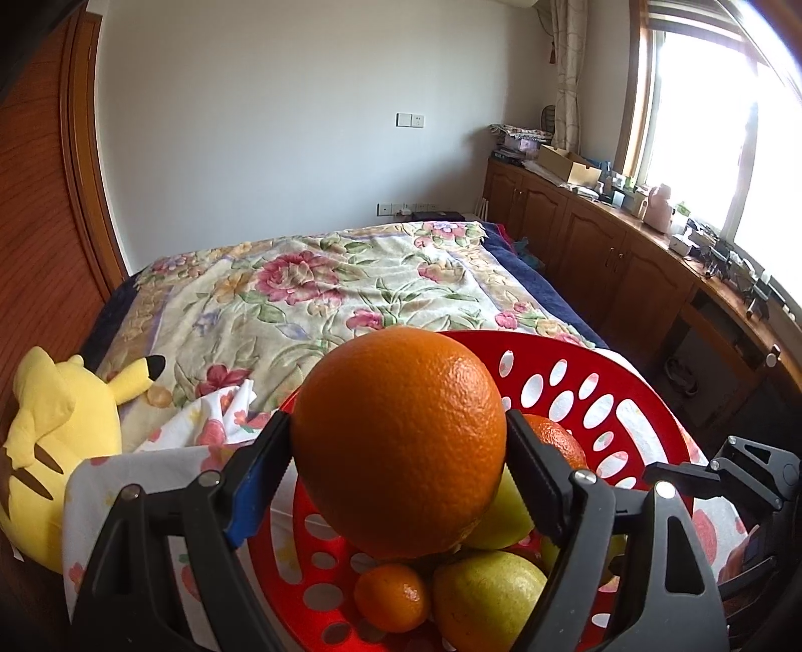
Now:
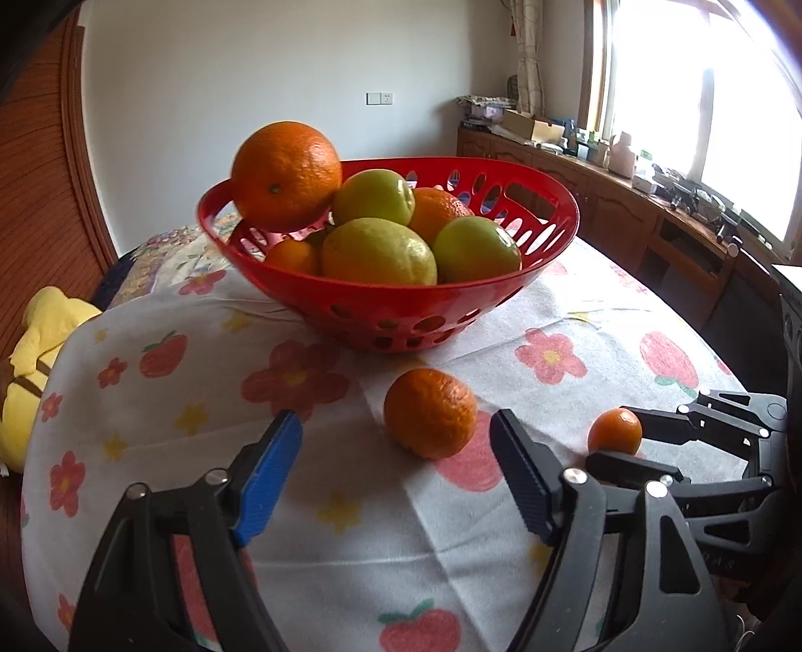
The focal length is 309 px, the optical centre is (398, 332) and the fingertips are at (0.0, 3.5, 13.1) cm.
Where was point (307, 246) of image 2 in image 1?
[417, 581]
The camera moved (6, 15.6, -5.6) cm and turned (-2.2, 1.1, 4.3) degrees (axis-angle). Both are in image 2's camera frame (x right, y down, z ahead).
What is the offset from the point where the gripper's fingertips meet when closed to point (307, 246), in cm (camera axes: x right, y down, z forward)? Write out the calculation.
Same point in image 1: (417, 581)
Lens distortion: too large to triangulate
Depth ≈ 16.0 cm
Right of the camera ≈ -5.0 cm
Down from the camera ≈ -4.7 cm
From the fingertips = (right, down, depth) - fingertips = (-5.0, -4.7, 16.0) - (0.0, 3.5, 13.1) = (-5.0, -8.2, 2.9) cm
Between the fingers? no
